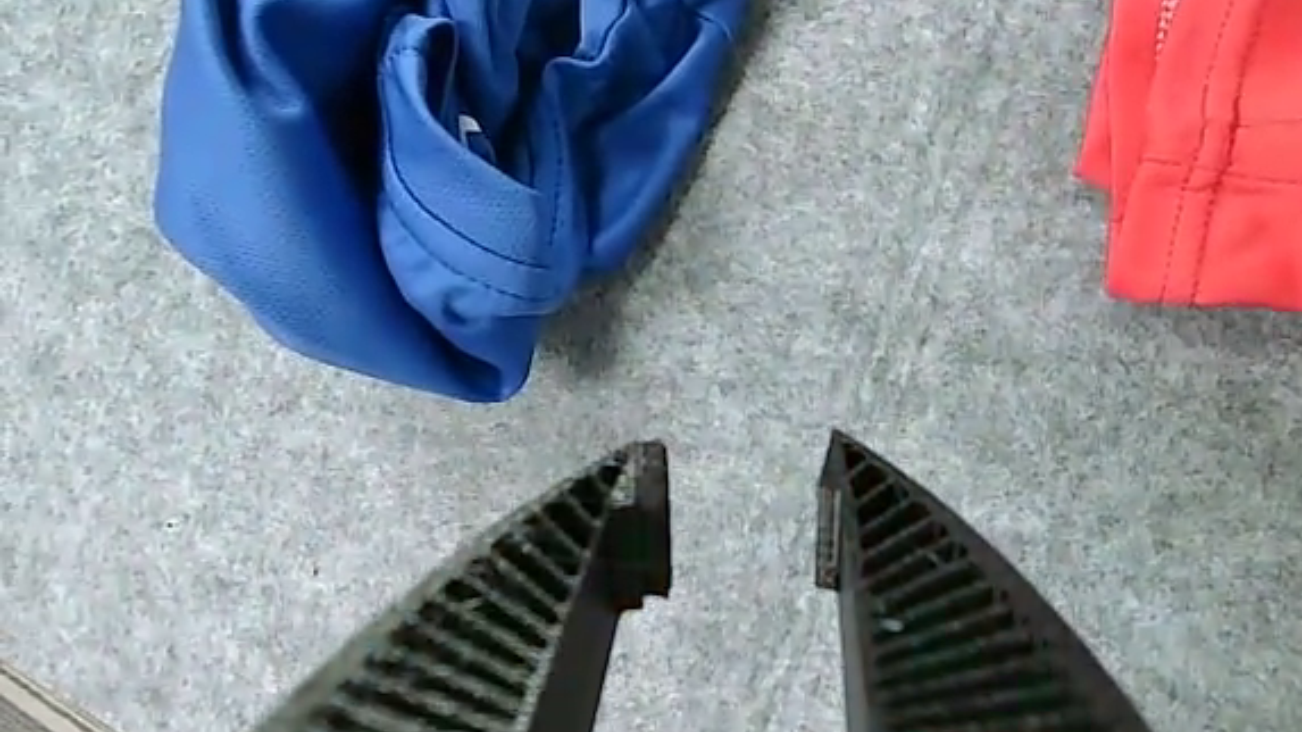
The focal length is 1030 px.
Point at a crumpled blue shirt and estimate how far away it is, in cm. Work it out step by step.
Position in the image: (455, 64)
Edge pixels: (179, 5), (713, 103)
Apparent span = sqrt((713 - 179)^2 + (103 - 5)^2) = 543 px
Physical span ≈ 12.2 cm
Depth = focal length * physical span / apparent span = 1030 * 12.2 / 543 = 23.1 cm
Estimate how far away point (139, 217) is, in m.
0.35
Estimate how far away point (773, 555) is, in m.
0.26
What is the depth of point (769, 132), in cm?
26.9
